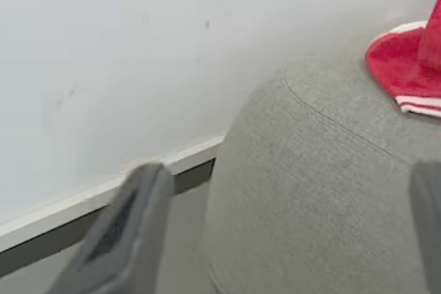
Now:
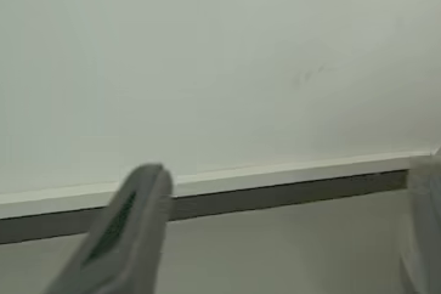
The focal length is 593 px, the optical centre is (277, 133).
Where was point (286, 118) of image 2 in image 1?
[52, 153]
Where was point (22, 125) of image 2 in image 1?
out of view
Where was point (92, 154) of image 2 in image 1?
out of view
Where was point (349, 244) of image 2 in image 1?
[161, 262]
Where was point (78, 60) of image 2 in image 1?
out of view
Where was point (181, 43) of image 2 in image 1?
out of view
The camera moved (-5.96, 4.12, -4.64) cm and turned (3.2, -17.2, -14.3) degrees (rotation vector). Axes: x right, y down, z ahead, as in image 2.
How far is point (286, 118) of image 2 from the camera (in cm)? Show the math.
Match in image 1: (52, 153)
Lens distortion: small
Corrected for the turn = (52, 153) rotated by (-3.2, 17.2, 14.3) degrees = (236, 152)
Parallax in x = 236 - 286 = -50 px
Pixels from centre = 236 - 277 = -41 px
Depth = (focal length · move right - pixels from centre · move ahead) / parallax = (593 · (-5.96) - (-41) · (-4.64)) / (-50) = (-3534.28 - 190.24) / (-50) = -3724.52 / (-50) = 74.5 cm
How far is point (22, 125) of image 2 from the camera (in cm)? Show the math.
Match in image 1: out of view, so can't triangulate
Estimated depth ≈ 59.7 cm
